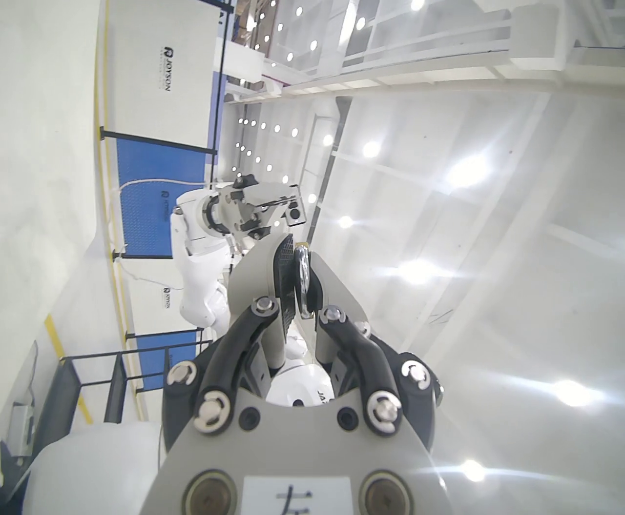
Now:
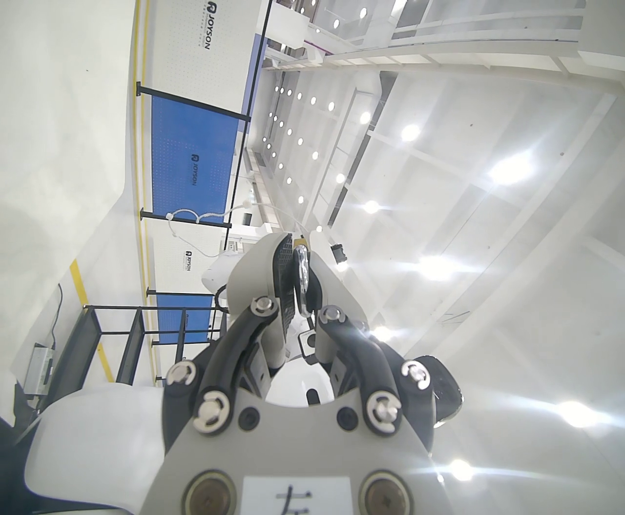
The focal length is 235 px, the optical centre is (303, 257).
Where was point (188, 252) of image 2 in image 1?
[166, 289]
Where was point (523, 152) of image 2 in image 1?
[476, 155]
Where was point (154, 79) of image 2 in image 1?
[117, 123]
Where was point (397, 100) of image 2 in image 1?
[354, 121]
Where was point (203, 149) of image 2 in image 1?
[173, 185]
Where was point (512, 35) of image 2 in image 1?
[450, 51]
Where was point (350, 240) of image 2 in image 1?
[330, 255]
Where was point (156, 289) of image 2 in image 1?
[135, 332]
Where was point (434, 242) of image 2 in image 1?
[408, 247]
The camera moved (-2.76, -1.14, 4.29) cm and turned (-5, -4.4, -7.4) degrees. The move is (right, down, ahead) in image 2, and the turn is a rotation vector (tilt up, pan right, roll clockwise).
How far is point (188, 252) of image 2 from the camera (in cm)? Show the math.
Match in image 1: (166, 289)
Lens distortion: small
Corrected for the turn = (166, 289) rotated by (5, 4.4, 7.4) degrees = (188, 252)
Parallax in x = 188 - 188 = 0 px, too small to triangulate
Depth by eye ≈ 395.2 cm
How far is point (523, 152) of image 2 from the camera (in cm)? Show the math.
Match in image 1: (476, 155)
Lens distortion: too large to triangulate
Depth by eye ≈ 481.1 cm
